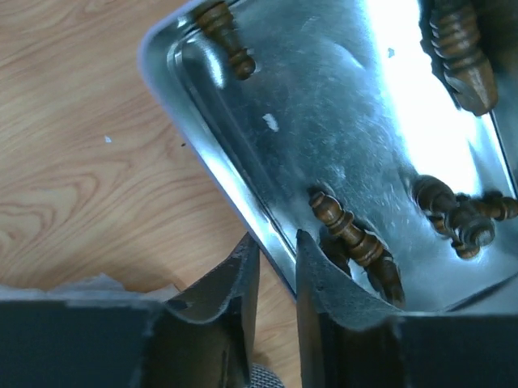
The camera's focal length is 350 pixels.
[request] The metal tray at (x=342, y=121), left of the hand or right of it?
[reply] right
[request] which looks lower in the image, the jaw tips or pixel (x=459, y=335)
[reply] pixel (x=459, y=335)
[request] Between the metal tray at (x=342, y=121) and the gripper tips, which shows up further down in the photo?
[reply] the gripper tips
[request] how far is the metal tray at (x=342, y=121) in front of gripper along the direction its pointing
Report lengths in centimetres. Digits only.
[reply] 4.4
